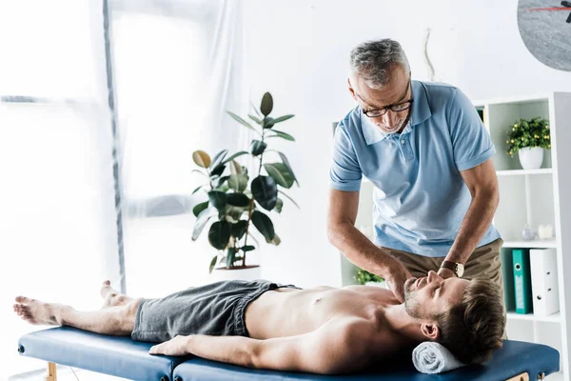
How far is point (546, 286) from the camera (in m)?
2.982
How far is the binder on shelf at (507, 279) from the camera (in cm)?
312.3
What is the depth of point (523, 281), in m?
3.043
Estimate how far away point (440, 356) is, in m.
1.651
